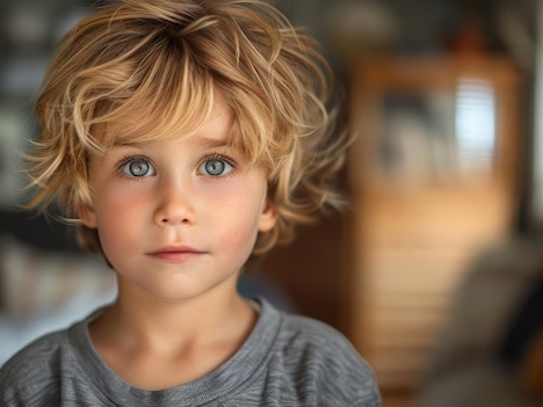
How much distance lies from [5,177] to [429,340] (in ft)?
7.32

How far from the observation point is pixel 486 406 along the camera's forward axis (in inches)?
91.9

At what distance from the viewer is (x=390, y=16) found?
17.4 ft

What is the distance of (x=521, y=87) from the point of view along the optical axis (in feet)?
15.8

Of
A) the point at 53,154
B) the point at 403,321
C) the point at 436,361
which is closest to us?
the point at 53,154

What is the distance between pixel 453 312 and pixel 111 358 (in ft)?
7.78

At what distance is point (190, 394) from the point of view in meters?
0.83

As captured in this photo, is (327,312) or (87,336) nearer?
(87,336)

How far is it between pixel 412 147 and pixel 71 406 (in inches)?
160

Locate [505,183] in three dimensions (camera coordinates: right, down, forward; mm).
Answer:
(1147, -97, 4731)

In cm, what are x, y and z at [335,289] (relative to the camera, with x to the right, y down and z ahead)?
(34, 46, 511)

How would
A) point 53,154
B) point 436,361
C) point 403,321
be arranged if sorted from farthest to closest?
point 403,321
point 436,361
point 53,154

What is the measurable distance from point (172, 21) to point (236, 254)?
217mm

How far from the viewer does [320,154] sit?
106 cm

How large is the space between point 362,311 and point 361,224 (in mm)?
427

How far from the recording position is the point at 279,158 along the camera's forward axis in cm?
87

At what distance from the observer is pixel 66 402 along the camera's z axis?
829mm

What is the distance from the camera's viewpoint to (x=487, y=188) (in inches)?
185

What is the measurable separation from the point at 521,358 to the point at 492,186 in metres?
2.14

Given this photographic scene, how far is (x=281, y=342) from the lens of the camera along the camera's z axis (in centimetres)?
90

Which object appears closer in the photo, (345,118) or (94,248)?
(94,248)

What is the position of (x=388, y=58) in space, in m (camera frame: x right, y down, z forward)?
(0.57, -0.71, 4.71)
